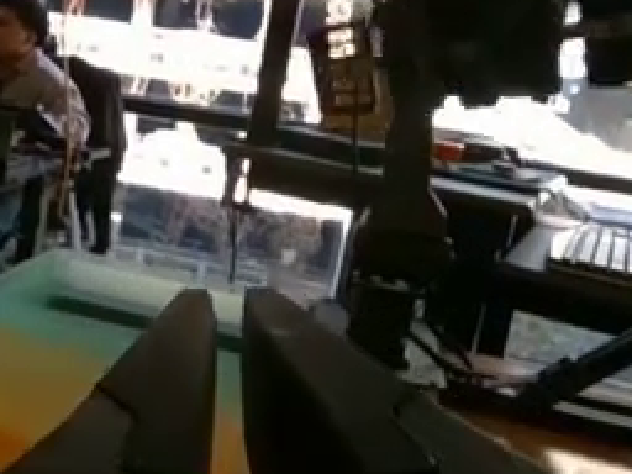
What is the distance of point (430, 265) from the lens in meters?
0.737

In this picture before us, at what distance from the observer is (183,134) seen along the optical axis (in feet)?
10.835

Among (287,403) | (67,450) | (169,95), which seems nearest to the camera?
(67,450)

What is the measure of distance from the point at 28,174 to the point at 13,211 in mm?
315

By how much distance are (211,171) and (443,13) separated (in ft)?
9.570

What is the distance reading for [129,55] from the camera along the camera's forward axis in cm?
325.4

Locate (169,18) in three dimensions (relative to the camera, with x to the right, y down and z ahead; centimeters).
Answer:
(-60.8, -90.4, 322.3)

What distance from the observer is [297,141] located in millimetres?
1280

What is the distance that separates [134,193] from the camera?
11.012ft

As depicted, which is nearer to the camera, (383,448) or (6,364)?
(383,448)

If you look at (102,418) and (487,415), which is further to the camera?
(487,415)

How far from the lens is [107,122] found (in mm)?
2831

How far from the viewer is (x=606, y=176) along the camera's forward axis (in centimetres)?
334.8

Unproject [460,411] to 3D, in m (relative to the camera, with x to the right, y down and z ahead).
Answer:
(0.125, 0.157, 0.775)

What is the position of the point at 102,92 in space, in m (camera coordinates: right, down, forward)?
(-0.785, -0.531, 2.841)

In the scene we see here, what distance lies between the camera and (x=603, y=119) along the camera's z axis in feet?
10.852

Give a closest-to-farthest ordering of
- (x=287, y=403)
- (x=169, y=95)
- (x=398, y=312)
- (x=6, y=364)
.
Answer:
(x=287, y=403) → (x=6, y=364) → (x=398, y=312) → (x=169, y=95)

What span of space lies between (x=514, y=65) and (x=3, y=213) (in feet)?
7.187

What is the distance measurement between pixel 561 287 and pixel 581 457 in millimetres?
437

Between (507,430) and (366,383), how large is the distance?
0.710 meters

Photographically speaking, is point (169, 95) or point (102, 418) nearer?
point (102, 418)

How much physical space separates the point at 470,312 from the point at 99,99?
2010 mm

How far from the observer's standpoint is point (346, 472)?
0.219 feet
